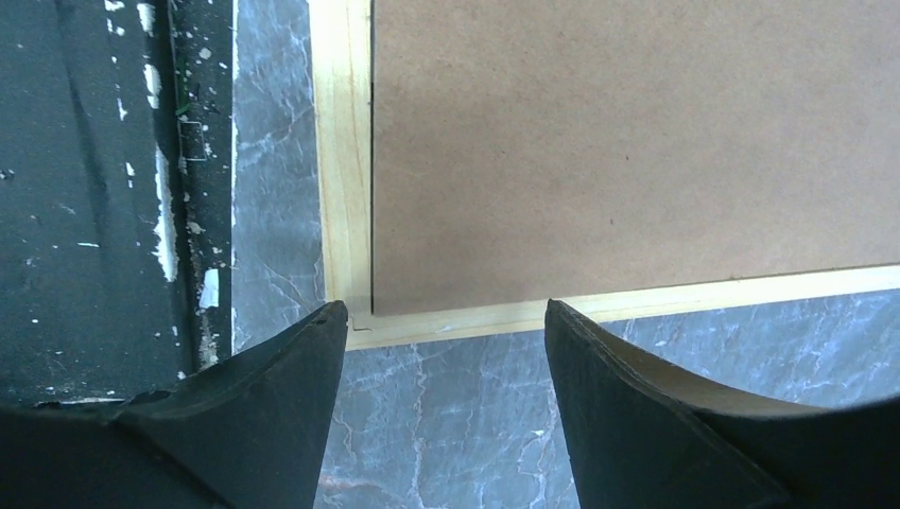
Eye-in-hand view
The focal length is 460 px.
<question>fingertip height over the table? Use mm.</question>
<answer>28 mm</answer>
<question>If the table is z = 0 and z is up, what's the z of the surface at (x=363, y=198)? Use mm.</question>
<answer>0 mm</answer>
